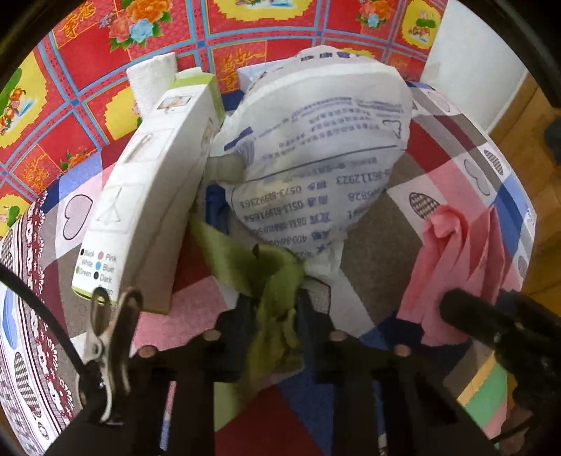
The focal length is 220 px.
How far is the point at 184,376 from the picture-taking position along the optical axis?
0.056 metres

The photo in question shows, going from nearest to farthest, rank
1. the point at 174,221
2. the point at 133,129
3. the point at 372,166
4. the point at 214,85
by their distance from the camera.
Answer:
the point at 372,166
the point at 174,221
the point at 214,85
the point at 133,129

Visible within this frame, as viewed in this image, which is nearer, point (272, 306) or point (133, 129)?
point (272, 306)

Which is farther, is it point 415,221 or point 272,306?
point 415,221

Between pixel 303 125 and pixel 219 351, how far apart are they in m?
0.119

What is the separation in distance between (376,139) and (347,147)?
0.056ft

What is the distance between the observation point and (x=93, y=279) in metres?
0.076

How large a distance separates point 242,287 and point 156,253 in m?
0.052

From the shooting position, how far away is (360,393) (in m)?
0.050

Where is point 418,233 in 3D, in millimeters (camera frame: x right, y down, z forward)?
(119, -4, 149)

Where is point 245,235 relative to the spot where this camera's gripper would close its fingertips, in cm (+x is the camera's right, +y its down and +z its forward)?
(-1.9, -3.7, 1.4)

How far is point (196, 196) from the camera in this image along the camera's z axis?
0.153 meters

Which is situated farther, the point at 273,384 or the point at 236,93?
the point at 236,93

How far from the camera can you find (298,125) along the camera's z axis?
0.111 m

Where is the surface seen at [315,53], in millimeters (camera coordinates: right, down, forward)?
(29, -129, 108)

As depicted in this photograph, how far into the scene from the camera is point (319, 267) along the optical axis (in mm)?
124

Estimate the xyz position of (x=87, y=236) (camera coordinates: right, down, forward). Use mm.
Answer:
(-100, -1, 84)

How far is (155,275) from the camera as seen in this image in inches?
4.21

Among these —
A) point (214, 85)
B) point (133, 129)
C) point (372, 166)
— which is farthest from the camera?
point (133, 129)

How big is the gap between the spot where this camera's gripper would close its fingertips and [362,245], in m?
0.071

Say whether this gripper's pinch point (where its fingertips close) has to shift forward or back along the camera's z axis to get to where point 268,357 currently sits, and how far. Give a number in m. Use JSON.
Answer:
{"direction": "back", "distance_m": 0.024}

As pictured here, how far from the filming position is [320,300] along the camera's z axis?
0.426 feet

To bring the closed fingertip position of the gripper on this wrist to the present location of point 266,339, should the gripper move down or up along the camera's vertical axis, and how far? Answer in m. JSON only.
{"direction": "down", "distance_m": 0.020}

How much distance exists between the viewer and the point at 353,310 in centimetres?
12.7

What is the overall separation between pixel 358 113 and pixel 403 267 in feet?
0.360

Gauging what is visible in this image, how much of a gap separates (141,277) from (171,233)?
0.037 meters

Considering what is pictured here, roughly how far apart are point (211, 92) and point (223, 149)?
0.195 feet
